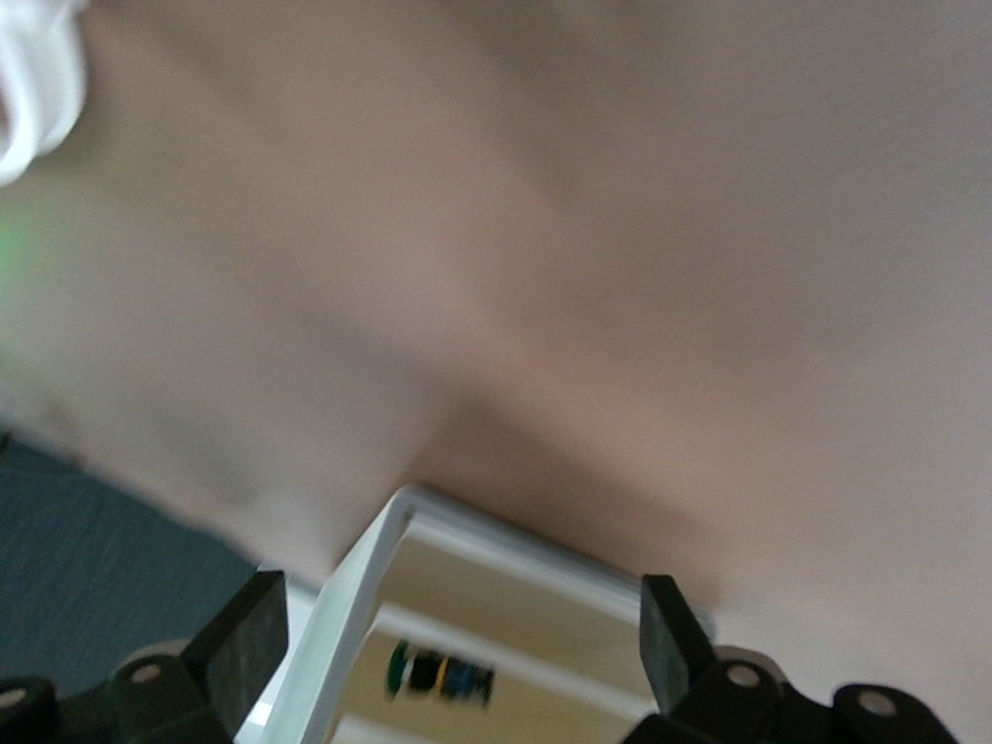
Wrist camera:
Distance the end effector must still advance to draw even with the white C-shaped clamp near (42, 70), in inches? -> 1.9 inches.
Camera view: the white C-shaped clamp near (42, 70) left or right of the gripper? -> Left.
